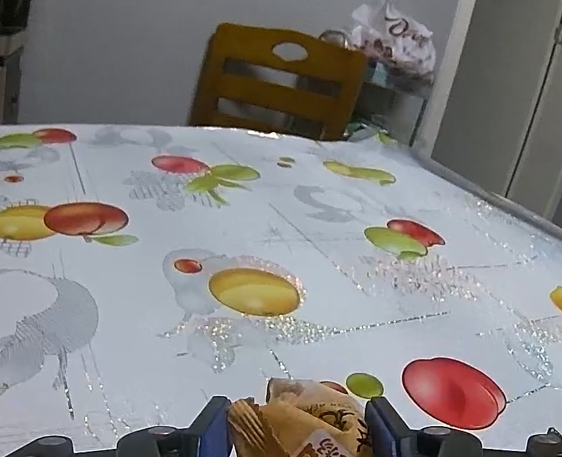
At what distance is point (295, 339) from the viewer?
0.847 ft

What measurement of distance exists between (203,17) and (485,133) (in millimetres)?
1759

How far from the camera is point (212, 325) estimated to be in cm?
25.4

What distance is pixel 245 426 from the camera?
130 millimetres

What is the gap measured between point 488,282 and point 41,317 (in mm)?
324

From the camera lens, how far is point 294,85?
1402 millimetres

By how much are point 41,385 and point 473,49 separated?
278.5 centimetres

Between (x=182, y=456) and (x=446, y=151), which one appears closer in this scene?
(x=182, y=456)

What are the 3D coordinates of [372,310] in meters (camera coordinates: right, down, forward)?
(0.056, 0.050, 0.303)

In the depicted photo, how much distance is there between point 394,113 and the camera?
151.2 cm

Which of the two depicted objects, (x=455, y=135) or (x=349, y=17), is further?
(x=455, y=135)

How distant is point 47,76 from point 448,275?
1204 millimetres

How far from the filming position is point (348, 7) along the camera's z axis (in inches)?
55.94

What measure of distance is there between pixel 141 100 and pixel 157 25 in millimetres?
216

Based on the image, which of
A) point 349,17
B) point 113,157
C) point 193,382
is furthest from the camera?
point 349,17

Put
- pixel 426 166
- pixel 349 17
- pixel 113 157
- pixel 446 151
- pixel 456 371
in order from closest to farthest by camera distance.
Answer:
pixel 456 371 < pixel 113 157 < pixel 426 166 < pixel 349 17 < pixel 446 151

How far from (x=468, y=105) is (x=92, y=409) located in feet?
8.935

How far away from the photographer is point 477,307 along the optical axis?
1.100 feet

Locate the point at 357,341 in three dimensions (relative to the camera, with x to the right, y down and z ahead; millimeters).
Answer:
(42, 61, 268)

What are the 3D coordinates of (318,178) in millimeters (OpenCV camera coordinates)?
(40, -54, 534)

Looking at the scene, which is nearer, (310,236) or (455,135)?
(310,236)

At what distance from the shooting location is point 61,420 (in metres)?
0.173

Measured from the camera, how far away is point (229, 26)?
1307 millimetres
